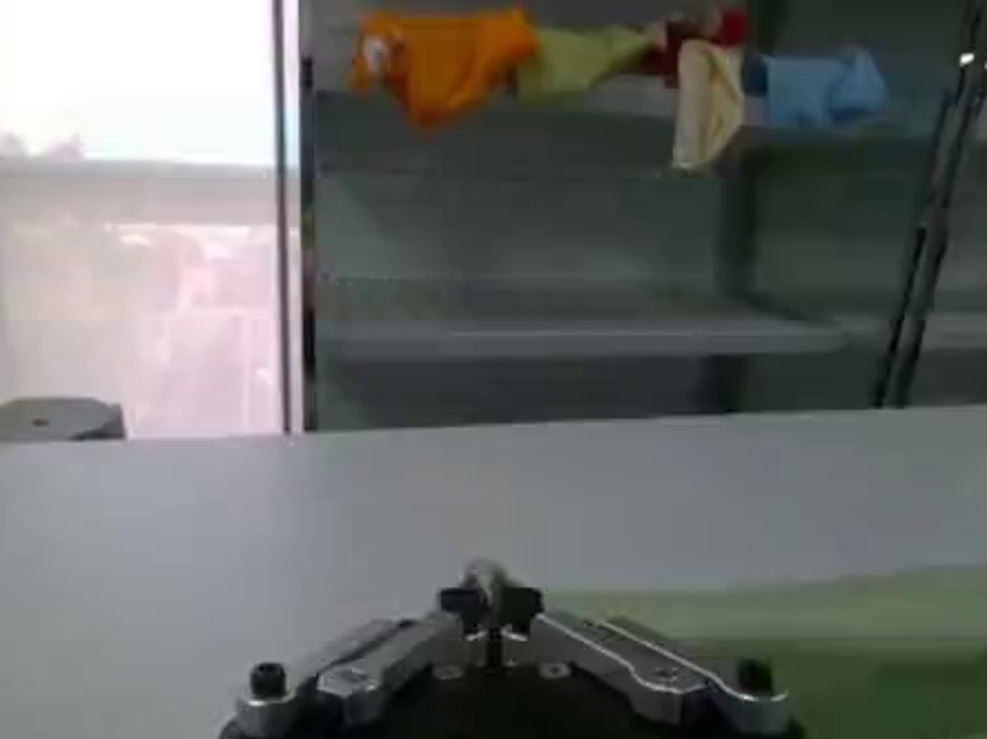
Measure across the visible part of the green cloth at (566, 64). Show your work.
Actual size ≈ 14.4 cm
Endpoints: (522, 64), (629, 64)
Size in the image = 629 − 522 = 107 px
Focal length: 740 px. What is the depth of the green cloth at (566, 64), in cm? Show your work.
Depth = focal length × actual size ÷ size in the image = 740 × 14.4 ÷ 107 = 99.6 cm
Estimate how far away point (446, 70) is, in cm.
94.6
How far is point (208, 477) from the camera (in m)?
0.454
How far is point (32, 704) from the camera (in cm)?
26.4
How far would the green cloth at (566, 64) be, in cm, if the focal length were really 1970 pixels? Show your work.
Depth = focal length × actual size ÷ size in the image = 1970 × 14.4 ÷ 107 = 265.1 cm
